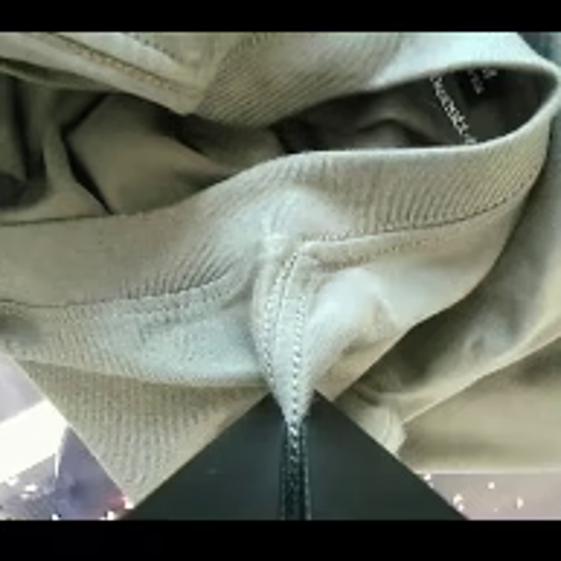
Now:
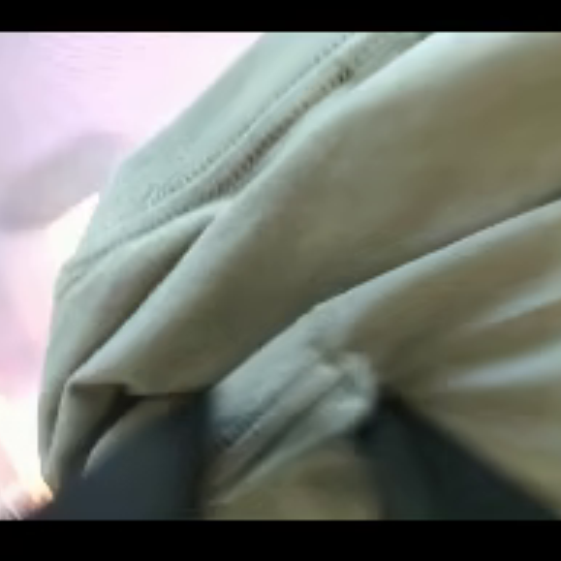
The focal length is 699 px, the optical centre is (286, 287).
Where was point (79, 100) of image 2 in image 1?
out of view
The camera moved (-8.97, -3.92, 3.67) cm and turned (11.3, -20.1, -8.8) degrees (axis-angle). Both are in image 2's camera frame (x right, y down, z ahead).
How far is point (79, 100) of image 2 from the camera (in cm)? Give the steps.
In image 1: out of view, so can't triangulate
Depth ≈ 19.7 cm
